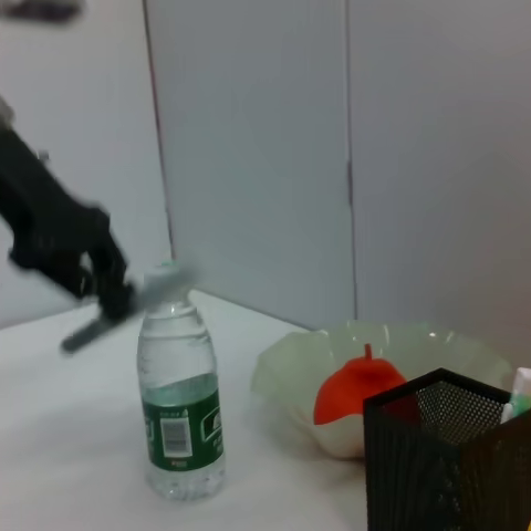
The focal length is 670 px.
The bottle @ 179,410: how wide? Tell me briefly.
Approximately 5.7 centimeters.
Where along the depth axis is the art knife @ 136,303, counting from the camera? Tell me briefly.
Estimated at 49.7 centimeters.
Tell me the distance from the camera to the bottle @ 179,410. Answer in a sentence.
It's 48.6 centimeters away.
